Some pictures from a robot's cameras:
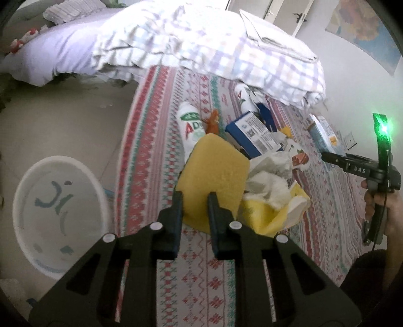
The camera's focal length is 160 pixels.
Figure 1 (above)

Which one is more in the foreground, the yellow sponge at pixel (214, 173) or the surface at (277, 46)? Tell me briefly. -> Should be the yellow sponge at pixel (214, 173).
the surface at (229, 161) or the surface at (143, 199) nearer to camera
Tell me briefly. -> The closer one is the surface at (229, 161).
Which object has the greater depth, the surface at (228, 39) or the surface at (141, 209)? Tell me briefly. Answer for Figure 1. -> Probably the surface at (228, 39).
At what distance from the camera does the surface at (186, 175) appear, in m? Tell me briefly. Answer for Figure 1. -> Around 0.123 m.
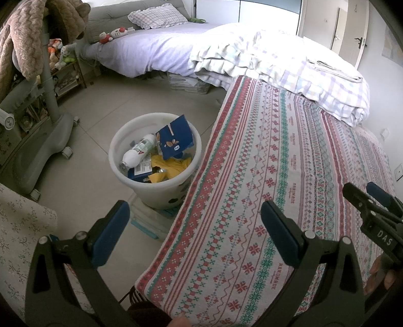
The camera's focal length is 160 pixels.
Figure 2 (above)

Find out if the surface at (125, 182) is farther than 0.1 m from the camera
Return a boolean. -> True
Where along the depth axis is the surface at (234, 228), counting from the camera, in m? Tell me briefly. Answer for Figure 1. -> 0.075 m, roughly.
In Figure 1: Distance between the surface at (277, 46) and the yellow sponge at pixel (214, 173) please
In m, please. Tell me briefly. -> It's about 0.372 m.
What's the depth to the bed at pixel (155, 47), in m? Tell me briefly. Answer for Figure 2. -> 0.613 m.
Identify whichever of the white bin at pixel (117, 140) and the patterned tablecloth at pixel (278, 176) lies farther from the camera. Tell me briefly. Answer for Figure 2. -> The white bin.
